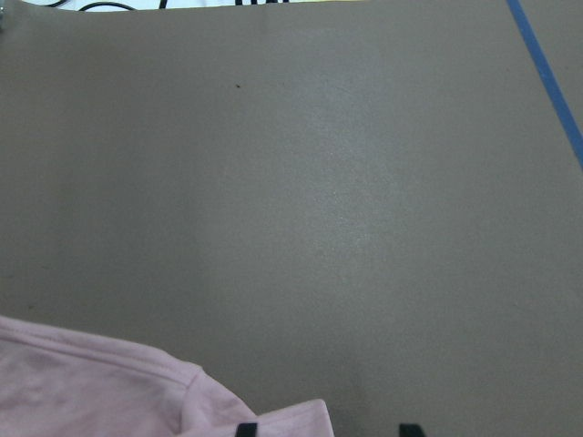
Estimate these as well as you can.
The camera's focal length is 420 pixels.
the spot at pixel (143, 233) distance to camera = 23 cm
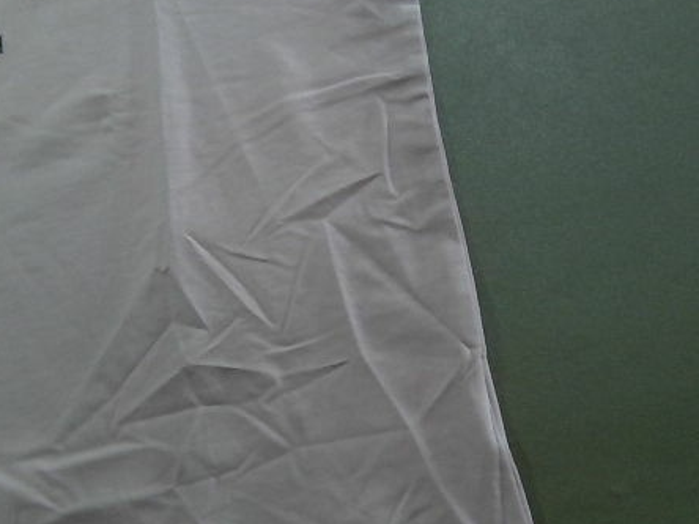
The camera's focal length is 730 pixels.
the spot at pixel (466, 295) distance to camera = 26 cm
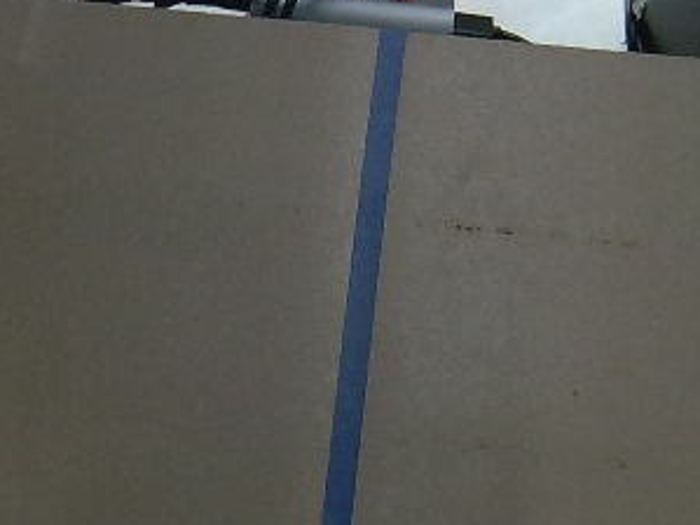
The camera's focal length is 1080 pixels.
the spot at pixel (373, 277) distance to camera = 39 cm
